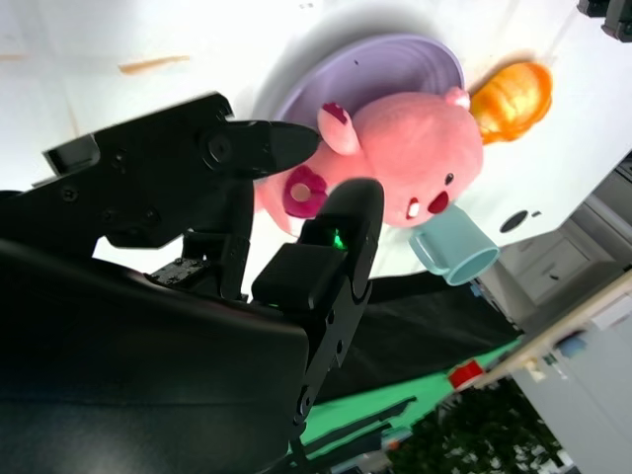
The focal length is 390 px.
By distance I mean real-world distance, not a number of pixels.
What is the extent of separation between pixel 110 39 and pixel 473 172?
0.883ft

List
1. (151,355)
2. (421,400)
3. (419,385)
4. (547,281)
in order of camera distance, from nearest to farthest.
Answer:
(151,355)
(419,385)
(421,400)
(547,281)

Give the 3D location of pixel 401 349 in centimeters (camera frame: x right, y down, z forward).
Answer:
(19.9, 26.3, 93.7)

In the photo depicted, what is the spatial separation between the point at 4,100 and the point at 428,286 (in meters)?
1.002

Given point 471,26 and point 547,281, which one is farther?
point 547,281

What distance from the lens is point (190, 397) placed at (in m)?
0.062

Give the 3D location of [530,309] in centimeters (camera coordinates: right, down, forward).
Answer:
(110.5, 36.3, 201.5)

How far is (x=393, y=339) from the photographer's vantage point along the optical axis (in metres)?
0.943

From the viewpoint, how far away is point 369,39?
27.0cm

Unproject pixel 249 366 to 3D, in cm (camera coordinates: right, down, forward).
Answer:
(-1.3, 2.3, 7.1)

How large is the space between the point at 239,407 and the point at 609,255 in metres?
2.074

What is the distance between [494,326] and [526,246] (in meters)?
1.064

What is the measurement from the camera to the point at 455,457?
407.6cm

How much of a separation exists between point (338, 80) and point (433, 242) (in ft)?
0.902

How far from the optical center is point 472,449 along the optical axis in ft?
13.598

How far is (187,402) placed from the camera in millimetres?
61

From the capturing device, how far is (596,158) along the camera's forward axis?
2.117 ft

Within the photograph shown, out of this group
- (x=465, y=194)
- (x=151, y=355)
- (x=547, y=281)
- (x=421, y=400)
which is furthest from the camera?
(x=547, y=281)

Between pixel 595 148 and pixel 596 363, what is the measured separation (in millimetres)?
1923

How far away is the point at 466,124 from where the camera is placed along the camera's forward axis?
301mm

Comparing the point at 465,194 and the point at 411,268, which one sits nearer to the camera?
the point at 465,194

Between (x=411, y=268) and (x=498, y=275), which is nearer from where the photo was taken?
(x=411, y=268)

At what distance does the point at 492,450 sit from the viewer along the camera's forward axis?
13.811 ft
